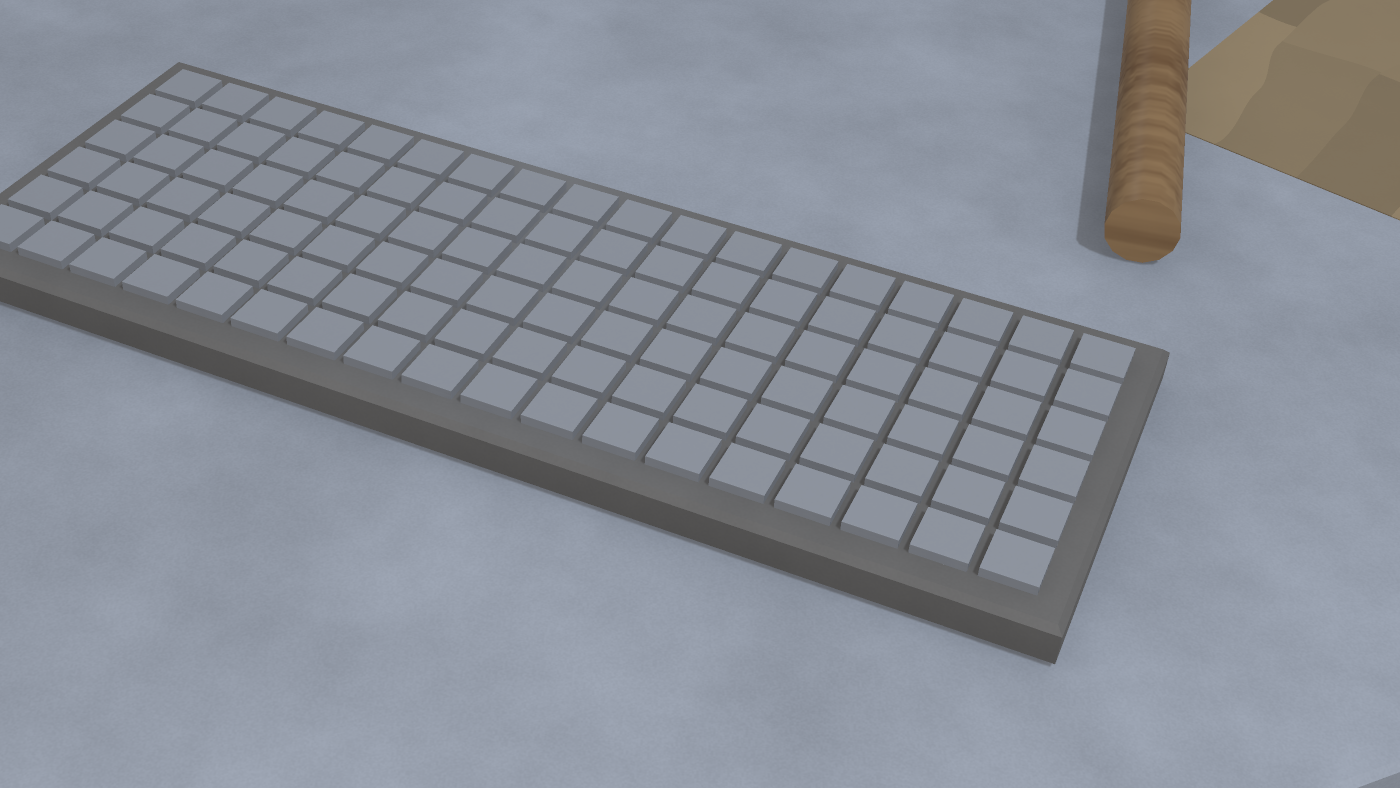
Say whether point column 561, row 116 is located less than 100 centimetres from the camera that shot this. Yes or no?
yes
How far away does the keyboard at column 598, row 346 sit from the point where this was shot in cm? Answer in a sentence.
From where the picture was taken, the keyboard at column 598, row 346 is about 53.8 centimetres away.
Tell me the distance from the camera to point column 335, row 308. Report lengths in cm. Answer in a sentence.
Along the camera's viewing axis, point column 335, row 308 is 54.5 centimetres out.
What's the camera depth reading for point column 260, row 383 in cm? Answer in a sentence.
The estimated depth of point column 260, row 383 from the camera is 53.4 centimetres.
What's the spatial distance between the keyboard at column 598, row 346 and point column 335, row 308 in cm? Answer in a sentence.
The estimated distance from point column 335, row 308 to the keyboard at column 598, row 346 is 7.9 centimetres.
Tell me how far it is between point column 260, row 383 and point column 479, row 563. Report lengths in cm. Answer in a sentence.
Going straight from point column 260, row 383 to point column 479, row 563 covers 9.5 centimetres.
